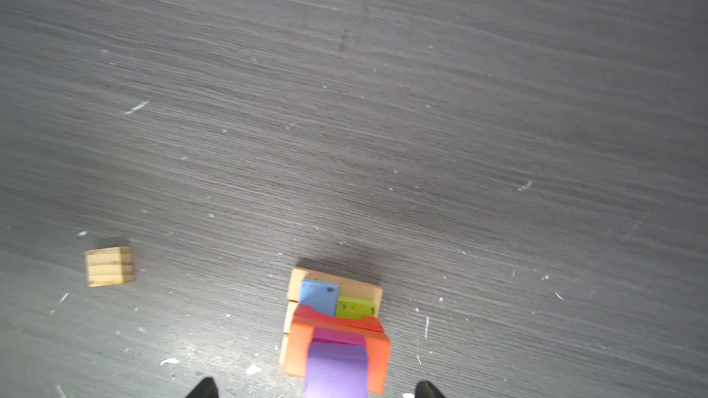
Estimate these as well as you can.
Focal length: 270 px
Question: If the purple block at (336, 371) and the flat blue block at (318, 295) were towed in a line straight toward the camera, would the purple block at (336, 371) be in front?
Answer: yes

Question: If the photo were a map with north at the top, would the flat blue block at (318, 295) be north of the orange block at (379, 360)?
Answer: yes

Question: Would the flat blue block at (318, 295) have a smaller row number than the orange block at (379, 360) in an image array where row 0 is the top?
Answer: yes

